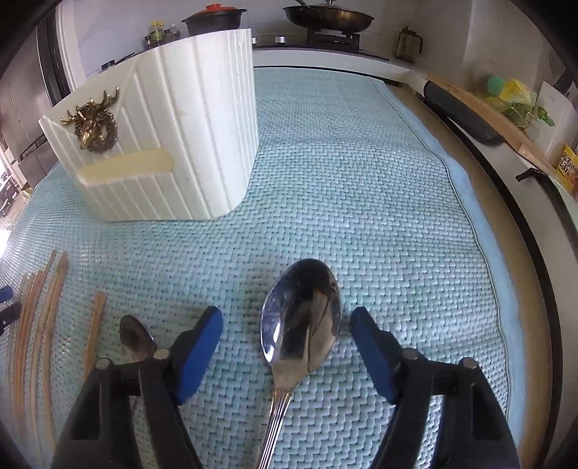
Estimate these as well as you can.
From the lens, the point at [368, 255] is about 14 cm away.
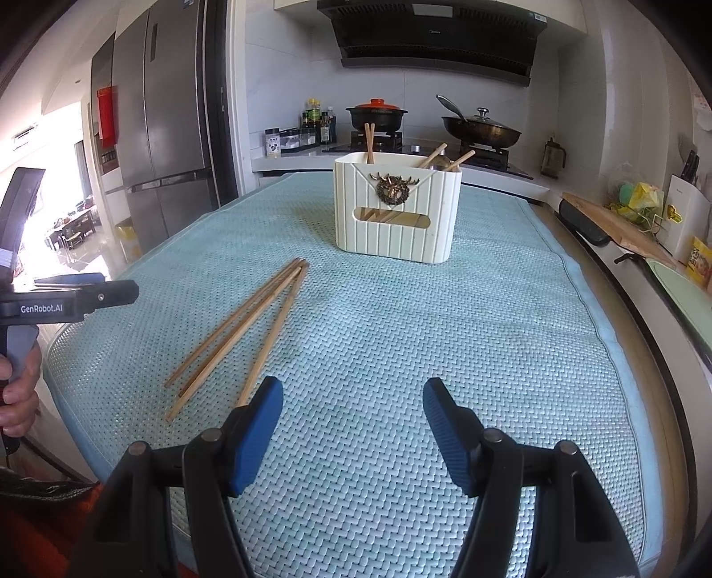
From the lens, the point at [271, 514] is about 12 cm away.
